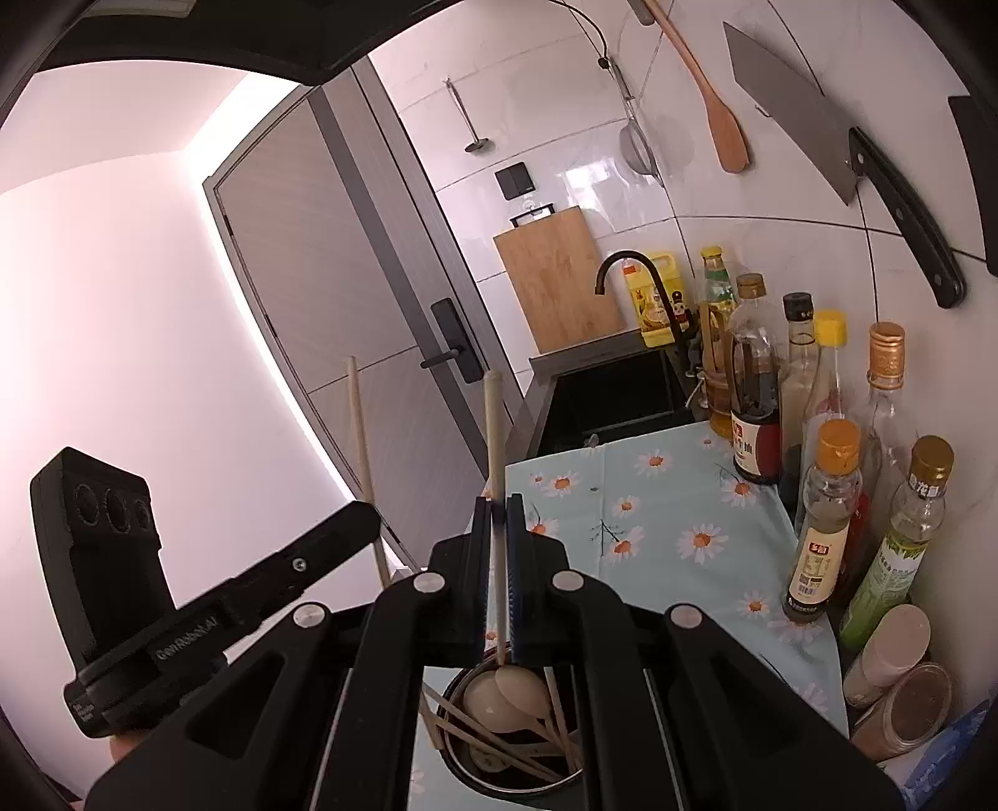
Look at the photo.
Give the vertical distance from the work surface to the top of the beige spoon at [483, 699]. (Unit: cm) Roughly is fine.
The top of the beige spoon at [483, 699] is 15 cm above the work surface.
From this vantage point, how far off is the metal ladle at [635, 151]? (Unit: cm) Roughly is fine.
From where the picture was taken, the metal ladle at [635, 151] is about 70 cm away.
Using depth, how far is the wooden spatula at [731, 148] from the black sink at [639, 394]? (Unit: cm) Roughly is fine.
The black sink at [639, 394] lies at a distance from the wooden spatula at [731, 148] of about 75 cm.
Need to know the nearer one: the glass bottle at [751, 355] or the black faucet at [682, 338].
Checking the glass bottle at [751, 355] against the black faucet at [682, 338], the one with less depth is the glass bottle.
